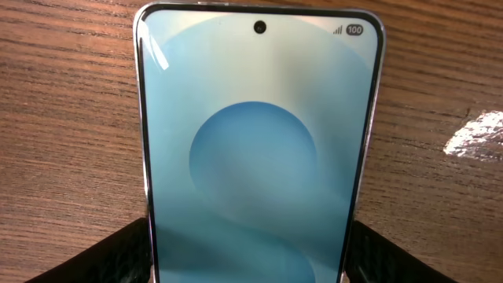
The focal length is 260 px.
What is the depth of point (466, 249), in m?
0.10
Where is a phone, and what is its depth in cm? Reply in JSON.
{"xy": [259, 74], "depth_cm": 7.3}
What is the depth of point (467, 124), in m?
0.09
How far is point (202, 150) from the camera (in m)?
0.08
